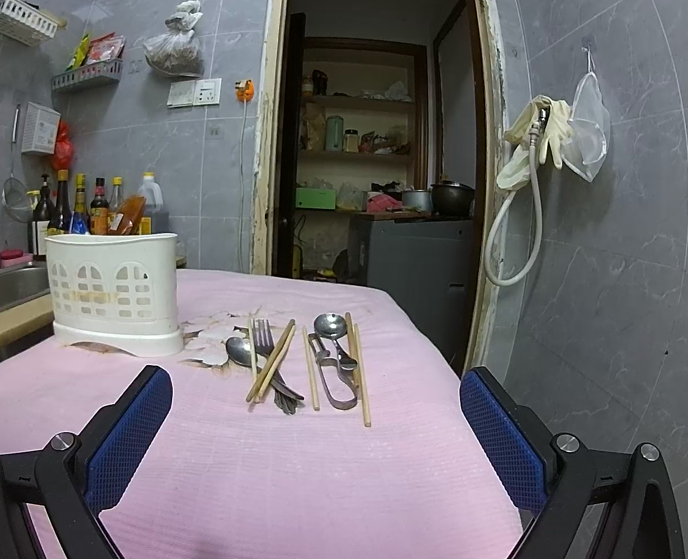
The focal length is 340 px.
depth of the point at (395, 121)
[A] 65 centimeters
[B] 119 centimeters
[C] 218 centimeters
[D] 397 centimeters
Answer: [C]
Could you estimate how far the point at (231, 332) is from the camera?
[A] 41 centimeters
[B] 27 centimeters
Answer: [A]
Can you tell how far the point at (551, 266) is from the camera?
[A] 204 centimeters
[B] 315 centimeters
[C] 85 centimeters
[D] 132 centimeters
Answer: [C]
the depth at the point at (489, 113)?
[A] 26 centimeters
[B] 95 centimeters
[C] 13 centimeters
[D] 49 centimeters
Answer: [B]
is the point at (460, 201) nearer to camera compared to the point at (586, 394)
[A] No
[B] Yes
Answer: [A]
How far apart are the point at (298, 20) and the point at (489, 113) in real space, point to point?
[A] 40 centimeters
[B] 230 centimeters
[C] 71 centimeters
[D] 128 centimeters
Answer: [D]
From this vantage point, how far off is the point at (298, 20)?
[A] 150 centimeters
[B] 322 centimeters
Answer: [A]
